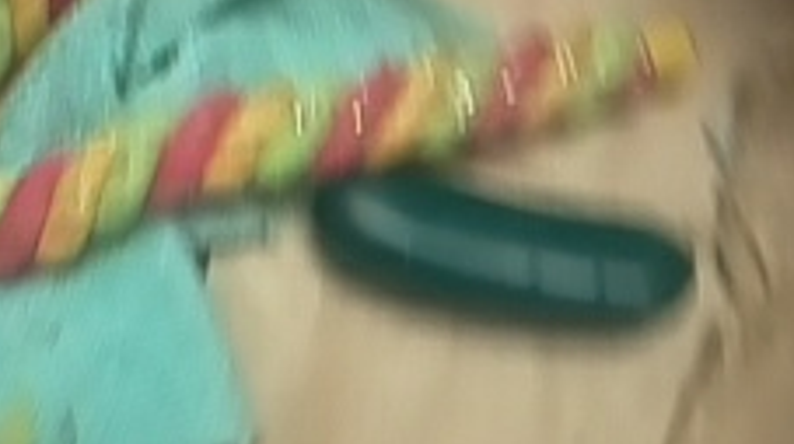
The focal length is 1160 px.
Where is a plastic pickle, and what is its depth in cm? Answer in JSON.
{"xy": [508, 260], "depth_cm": 22.7}
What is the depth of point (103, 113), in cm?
22.4
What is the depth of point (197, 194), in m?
0.23
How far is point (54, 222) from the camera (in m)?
0.22
